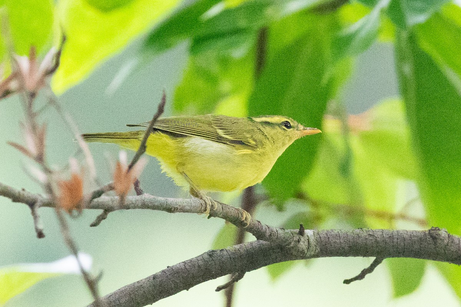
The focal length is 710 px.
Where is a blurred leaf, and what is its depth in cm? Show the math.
Location: (295, 95)
Edges: (280, 198), (309, 15)
Span in pixels = √((309 − 280)² + (198 − 15)²) = 185 px
Actual span ≈ 8.8 cm
Depth = focal length × actual span / span in pixels = 710 × 8.8 / 185 = 33.8 cm
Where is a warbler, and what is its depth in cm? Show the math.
Location: (213, 149)
Edges: (83, 138), (320, 131)
Span in pixels = √((320 − 83)² + (138 − 131)²) = 237 px
Actual span ≈ 11.1 cm
Depth = focal length × actual span / span in pixels = 710 × 11.1 / 237 = 33.3 cm
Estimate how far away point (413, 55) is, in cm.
32.7
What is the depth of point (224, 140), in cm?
34.4
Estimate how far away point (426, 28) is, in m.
0.344
